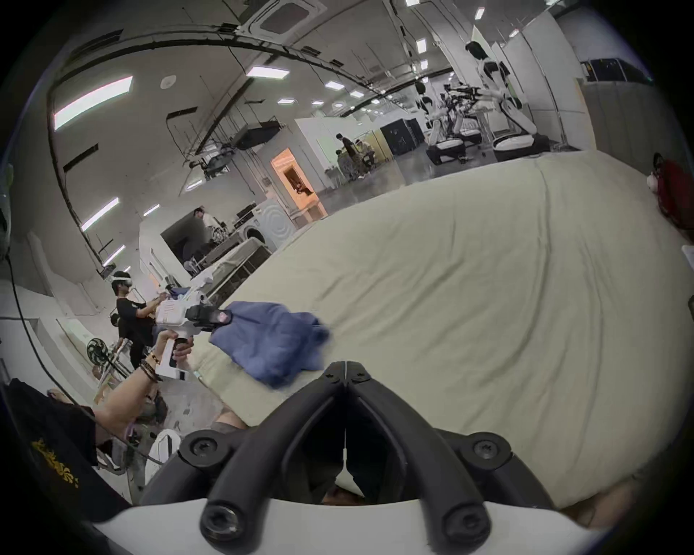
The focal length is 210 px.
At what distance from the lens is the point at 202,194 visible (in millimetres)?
5766

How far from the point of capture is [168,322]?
1.162ft

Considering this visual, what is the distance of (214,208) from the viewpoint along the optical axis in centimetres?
610.9

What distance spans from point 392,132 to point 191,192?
753.1 centimetres

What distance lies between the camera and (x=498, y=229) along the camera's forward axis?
36.4 cm

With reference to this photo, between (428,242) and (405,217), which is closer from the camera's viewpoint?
(428,242)

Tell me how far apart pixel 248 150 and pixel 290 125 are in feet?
6.421

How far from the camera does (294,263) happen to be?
841mm

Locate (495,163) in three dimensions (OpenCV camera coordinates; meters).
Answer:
(0.699, -0.540, 0.705)

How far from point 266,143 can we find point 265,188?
5.928 feet

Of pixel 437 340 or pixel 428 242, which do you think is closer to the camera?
pixel 437 340

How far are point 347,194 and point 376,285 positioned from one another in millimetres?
4825

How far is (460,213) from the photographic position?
1.638 feet

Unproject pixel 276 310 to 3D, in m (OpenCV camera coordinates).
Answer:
(-0.139, 0.064, 0.387)

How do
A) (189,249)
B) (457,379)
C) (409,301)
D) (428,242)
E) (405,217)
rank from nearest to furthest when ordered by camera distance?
(457,379), (409,301), (428,242), (405,217), (189,249)

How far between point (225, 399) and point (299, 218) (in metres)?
5.779

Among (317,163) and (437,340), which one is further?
(317,163)

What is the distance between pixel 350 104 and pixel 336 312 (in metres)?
8.472

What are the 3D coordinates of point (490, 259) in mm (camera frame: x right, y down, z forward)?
(264, -34, 317)

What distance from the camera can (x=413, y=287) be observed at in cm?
37.4

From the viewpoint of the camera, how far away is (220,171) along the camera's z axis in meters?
6.122

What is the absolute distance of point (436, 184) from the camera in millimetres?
822

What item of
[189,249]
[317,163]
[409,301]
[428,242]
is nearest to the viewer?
[409,301]
